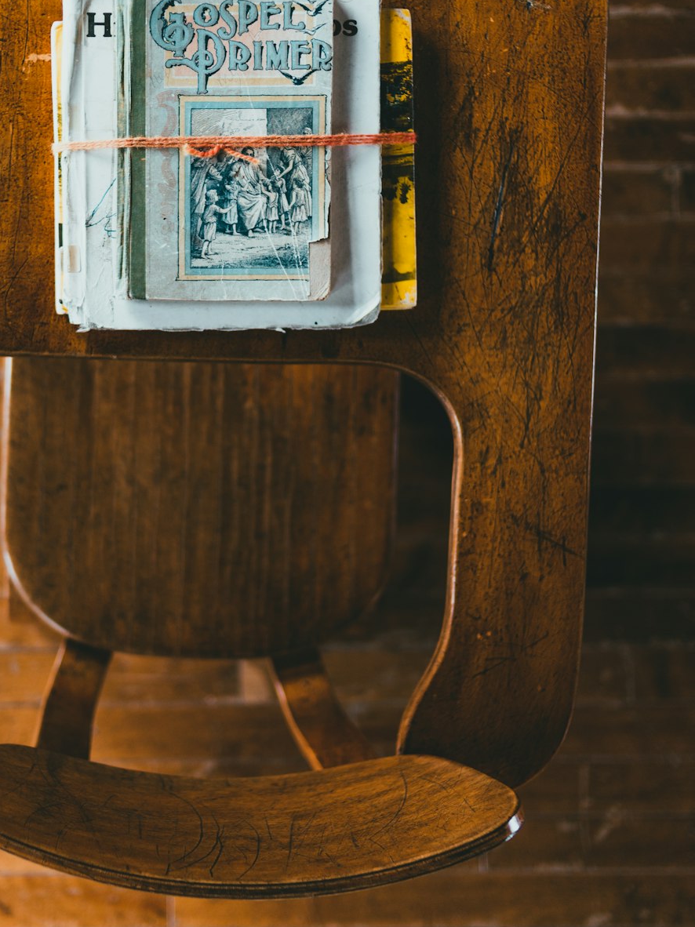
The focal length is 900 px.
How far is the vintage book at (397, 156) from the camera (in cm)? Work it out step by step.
Endpoints: (399, 9), (399, 310)
True size ≈ 24.4 cm
Apparent size = 310 - 9 = 301 px
Depth = focal length * true size / apparent size = 900 * 24.4 / 301 = 73.0 cm
